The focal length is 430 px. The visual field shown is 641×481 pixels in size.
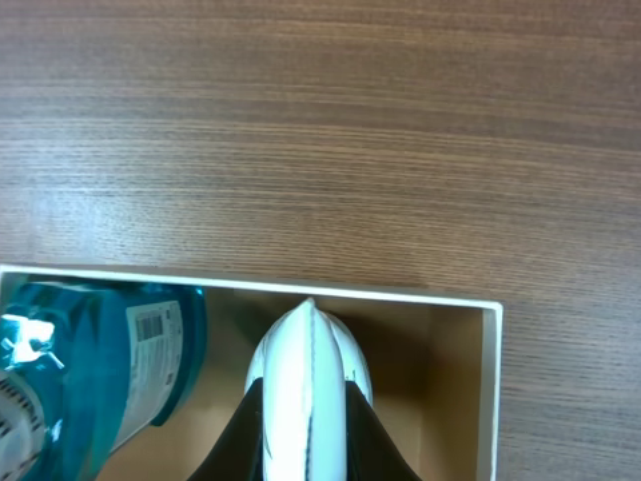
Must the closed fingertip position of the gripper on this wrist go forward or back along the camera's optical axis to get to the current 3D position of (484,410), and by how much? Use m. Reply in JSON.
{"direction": "forward", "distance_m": 0.063}

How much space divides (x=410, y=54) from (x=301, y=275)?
151mm

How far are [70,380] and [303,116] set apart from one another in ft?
0.62

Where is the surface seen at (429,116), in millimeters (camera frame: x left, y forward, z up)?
(-66, 262, 75)

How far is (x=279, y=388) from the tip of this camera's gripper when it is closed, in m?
0.02

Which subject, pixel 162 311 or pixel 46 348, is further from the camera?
pixel 162 311

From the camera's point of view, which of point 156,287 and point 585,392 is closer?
point 156,287

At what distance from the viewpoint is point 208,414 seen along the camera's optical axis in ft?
0.82

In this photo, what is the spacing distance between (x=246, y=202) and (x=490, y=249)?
148 millimetres

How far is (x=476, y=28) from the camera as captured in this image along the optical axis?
26.5 centimetres

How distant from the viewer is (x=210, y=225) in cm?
26.0

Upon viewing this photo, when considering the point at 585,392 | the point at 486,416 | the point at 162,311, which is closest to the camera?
the point at 486,416

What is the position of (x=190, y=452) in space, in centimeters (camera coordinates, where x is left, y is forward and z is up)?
(7.6, 25.1, -12.3)

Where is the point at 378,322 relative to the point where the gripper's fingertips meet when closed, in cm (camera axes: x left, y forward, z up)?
(-3.5, 15.8, -1.3)

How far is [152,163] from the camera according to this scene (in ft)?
0.86

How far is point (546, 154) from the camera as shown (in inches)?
10.20

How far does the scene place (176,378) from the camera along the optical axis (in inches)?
8.18

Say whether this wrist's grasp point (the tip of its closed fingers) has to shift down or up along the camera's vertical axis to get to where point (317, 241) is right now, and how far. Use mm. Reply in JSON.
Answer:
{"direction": "up", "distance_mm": 34}

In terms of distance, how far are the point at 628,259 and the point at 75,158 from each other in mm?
338

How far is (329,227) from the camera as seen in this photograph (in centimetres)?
25.9

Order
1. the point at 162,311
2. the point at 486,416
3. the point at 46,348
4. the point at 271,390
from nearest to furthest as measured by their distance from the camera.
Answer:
the point at 271,390
the point at 46,348
the point at 486,416
the point at 162,311

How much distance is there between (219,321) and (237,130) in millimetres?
116

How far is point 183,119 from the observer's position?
0.870ft

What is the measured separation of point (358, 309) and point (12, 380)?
0.17 metres

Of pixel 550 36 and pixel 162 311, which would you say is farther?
pixel 550 36

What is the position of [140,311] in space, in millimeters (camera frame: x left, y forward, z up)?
(73, 174, -29)

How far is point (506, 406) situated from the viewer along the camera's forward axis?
249 millimetres
